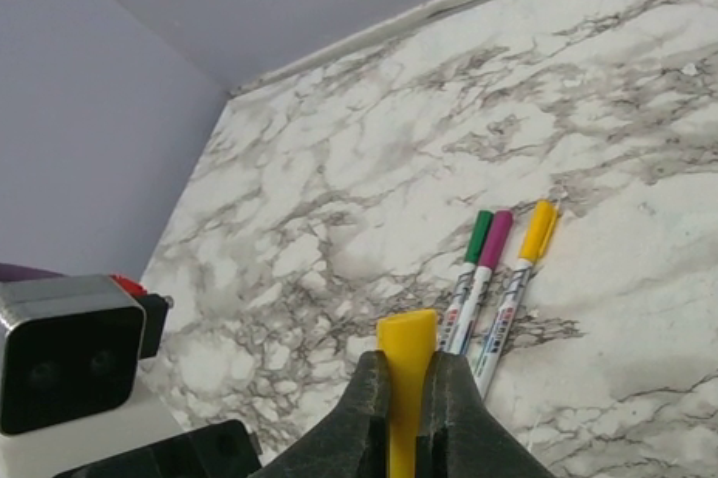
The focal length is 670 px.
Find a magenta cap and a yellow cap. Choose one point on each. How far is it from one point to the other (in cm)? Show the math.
Magenta cap: pixel (500, 225), depth ≈ 43.6 cm
Yellow cap: pixel (547, 214), depth ≈ 41.9 cm
Offset in the image plane ≈ 2.8 cm
Depth offset = 43.6 - 41.9 = 1.7 cm
Total distance = √(offset in the image plane² + depth offset²) = √(2.8² + 1.7²) = 3.3 cm
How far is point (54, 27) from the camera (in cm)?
72.3
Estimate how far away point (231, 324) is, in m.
0.585
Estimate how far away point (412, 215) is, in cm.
51.0
